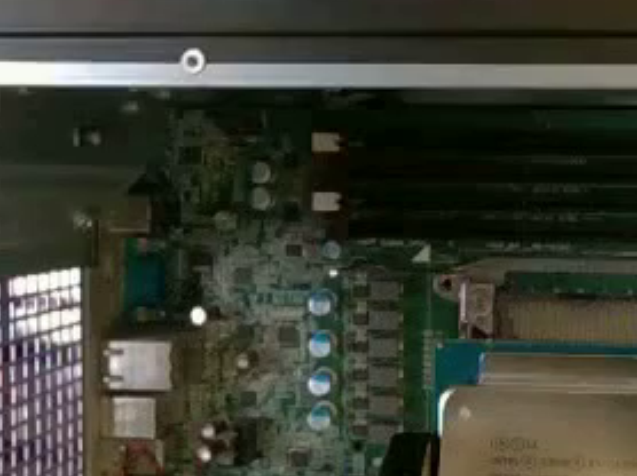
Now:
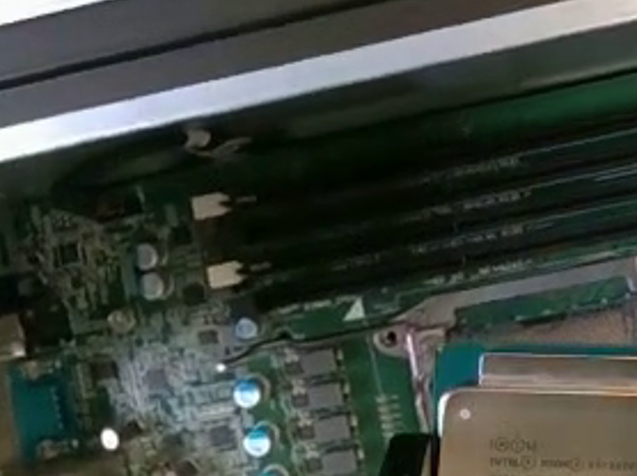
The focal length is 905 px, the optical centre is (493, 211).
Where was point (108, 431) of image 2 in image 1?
[198, 309]
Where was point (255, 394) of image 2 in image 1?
[326, 306]
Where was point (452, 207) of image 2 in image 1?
[523, 187]
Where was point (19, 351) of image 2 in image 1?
[145, 227]
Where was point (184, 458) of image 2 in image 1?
[252, 347]
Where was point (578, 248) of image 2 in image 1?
[619, 244]
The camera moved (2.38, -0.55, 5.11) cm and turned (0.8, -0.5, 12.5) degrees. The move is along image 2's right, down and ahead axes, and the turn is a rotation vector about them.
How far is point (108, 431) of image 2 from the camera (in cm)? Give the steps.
Same point in image 1: (198, 309)
Lens distortion: small
Without the rotation = (198, 309) rotated by (-0.8, 0.5, -12.5) degrees = (236, 382)
Parallax in x = 236 - 108 = 128 px
Pixels from centre = 236 - 493 = -257 px
Depth = (focal length * move right - pixels from centre * move ahead) / parallax = (905 * 2.38 - (-257) * 5.11) / 128 = (2153.9 - (-1313.27)) / 128 = 3467.17 / 128 = 27.1 cm
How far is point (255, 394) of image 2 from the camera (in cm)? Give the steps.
Same point in image 1: (326, 306)
Lens distortion: small
Without the rotation = (326, 306) rotated by (-0.8, 0.5, -12.5) degrees = (360, 352)
Parallax in x = 360 - 255 = 105 px
Pixels from centre = 360 - 493 = -133 px
Depth = (focal length * move right - pixels from centre * move ahead) / parallax = (905 * 2.38 - (-133) * 5.11) / 105 = (2153.9 - (-679.63)) / 105 = 2833.53 / 105 = 27.0 cm
